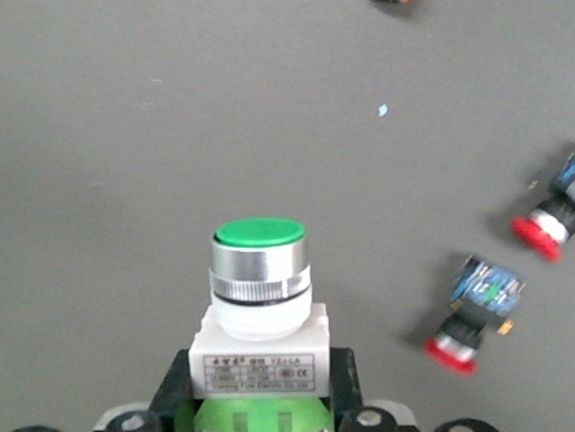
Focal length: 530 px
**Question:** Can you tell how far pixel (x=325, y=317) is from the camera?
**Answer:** Around 6.1 in

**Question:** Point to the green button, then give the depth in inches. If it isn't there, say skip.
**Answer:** (x=259, y=325), 5.5 in

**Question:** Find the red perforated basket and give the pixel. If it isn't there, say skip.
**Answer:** skip

